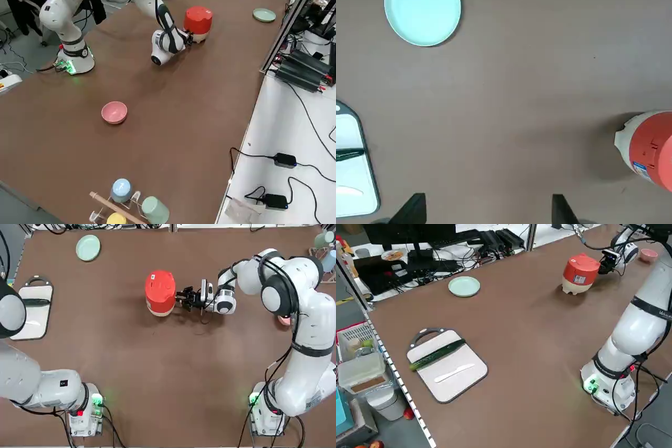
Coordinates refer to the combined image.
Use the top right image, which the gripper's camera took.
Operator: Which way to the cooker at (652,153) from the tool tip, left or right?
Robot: Right.
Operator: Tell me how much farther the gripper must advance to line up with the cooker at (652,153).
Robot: ~28.8 centimetres.
